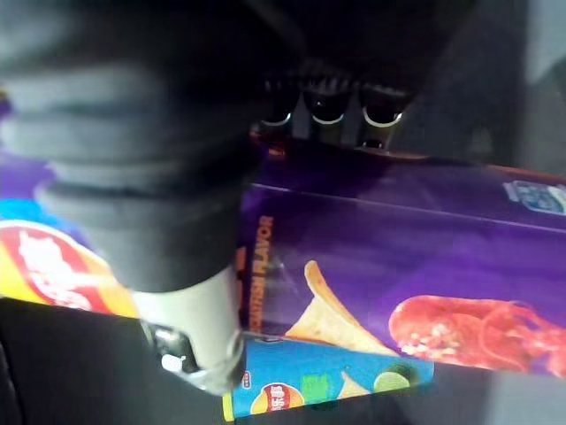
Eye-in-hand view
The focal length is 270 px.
Query: Distance of point [91, 304] from the lens in centimetres? A rough figure will do.
Result: The range from the camera to point [91, 304] is 9 centimetres.
Query: Tell me which of point [319, 57] and point [331, 88] is more distant from the lens.
Result: In this photo, of point [319, 57] and point [331, 88], the more distant one is point [331, 88].
Query: Guess how far point [210, 194] is from the lens. I need it in centimetres. A rough figure will do.
Result: Measured from the camera, point [210, 194] is 5 centimetres away.
Query: How far is point [119, 17] from me, looking through this camera in centimetres? A rough figure will do.
Result: The camera sees point [119, 17] at a depth of 4 centimetres.
Query: Give me the range from the camera to point [411, 268]. I need it in centimetres. A rough figure will do.
Result: Point [411, 268] has a depth from the camera of 8 centimetres.
